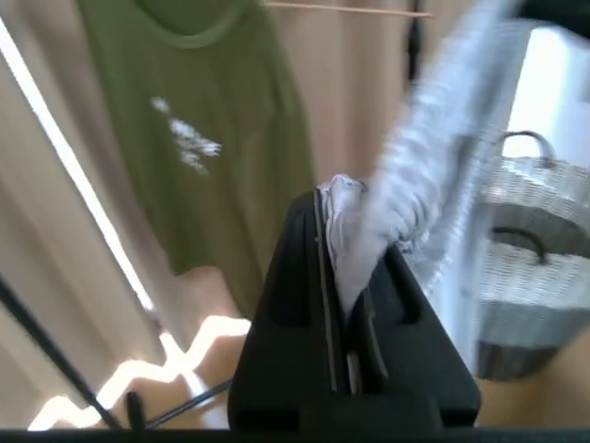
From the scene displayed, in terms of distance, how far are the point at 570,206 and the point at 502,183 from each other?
0.162 metres

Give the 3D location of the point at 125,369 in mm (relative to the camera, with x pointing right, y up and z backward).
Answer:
(-478, -417, -1136)

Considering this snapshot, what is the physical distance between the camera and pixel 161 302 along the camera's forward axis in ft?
3.370

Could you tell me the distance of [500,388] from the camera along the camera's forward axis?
0.998 metres

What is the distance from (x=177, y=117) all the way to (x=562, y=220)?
0.946 meters

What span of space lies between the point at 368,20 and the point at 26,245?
2.954ft

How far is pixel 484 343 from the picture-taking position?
92.5cm

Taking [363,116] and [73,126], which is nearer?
[73,126]

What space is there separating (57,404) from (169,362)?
0.303 m

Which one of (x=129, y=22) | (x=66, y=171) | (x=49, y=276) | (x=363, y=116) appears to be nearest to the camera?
(x=129, y=22)

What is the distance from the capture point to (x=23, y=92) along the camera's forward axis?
2.166 ft

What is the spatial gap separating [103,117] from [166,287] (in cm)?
45.1

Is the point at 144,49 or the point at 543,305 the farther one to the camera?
the point at 543,305

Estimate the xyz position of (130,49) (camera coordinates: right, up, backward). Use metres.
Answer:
(-0.220, 0.231, -0.539)

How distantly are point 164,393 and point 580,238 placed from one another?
3.762 feet

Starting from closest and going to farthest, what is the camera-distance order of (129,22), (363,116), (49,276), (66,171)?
1. (129,22)
2. (66,171)
3. (49,276)
4. (363,116)

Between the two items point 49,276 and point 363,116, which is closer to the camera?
point 49,276

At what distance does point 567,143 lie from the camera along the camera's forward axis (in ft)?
4.520

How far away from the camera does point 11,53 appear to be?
24.64 inches

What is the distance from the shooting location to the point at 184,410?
3.429 ft

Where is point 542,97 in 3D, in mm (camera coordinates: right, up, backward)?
(833, 417, -1340)

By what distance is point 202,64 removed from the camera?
1.426 ft

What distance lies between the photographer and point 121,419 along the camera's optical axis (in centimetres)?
105.0
